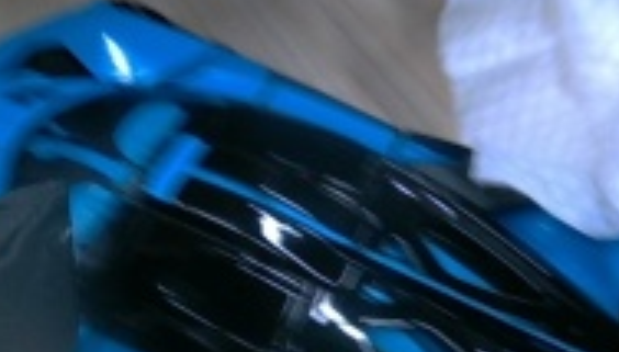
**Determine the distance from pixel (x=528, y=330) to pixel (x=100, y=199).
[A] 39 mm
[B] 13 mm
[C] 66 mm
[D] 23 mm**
C

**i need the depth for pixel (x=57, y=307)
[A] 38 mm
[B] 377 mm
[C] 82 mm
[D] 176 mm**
C

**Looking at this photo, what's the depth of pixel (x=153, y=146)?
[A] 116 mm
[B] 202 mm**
A

